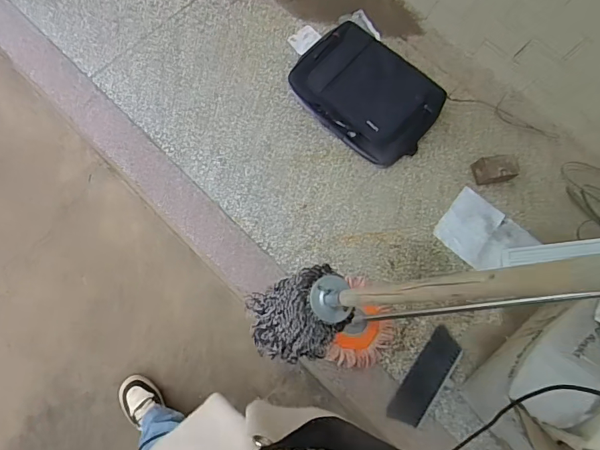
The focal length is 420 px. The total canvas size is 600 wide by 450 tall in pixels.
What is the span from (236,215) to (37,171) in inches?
27.27

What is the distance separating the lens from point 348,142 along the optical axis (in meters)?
1.271

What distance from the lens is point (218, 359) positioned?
120.2 centimetres

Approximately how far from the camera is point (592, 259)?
0.340 m

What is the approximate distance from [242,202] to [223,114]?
0.936 feet

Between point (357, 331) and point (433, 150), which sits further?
point (433, 150)

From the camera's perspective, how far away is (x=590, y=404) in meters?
0.921

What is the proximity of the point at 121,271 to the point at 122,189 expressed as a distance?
0.831 feet

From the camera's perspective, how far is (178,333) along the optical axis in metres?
1.221

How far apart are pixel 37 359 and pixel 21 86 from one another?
882mm

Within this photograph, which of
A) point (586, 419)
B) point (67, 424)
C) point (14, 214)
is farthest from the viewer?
point (14, 214)

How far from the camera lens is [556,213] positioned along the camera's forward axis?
1.304 m

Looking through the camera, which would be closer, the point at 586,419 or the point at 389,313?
the point at 586,419

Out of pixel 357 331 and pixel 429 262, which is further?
pixel 429 262

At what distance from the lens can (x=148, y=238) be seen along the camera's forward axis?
1.246 meters

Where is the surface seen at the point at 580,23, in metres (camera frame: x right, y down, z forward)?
(0.732, -0.533, 1.184)

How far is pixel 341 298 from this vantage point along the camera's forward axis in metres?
0.668

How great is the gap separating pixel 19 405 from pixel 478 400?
1218mm

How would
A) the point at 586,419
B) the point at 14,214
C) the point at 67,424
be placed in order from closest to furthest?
the point at 586,419, the point at 67,424, the point at 14,214

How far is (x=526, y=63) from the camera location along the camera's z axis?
4.405 feet

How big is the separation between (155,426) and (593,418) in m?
0.945

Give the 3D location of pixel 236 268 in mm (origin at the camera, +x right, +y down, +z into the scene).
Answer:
(-176, 119, 1141)

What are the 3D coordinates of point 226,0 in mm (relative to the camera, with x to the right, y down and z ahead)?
(-247, -746, 1347)
